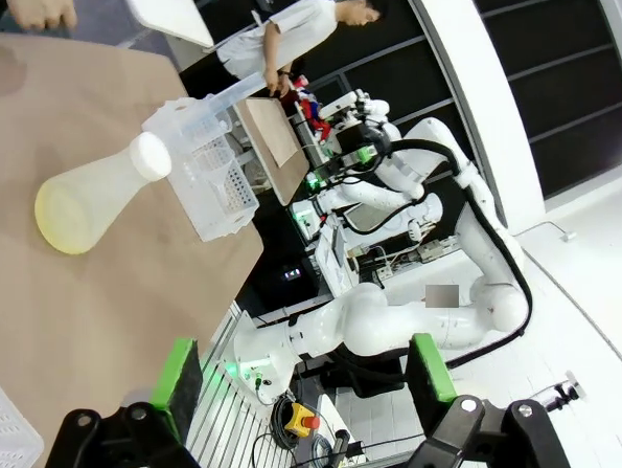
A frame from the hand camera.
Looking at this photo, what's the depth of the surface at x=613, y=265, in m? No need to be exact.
~3.03 meters
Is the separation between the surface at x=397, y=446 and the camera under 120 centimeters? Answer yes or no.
No
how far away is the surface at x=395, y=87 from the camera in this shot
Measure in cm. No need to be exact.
~472 centimeters
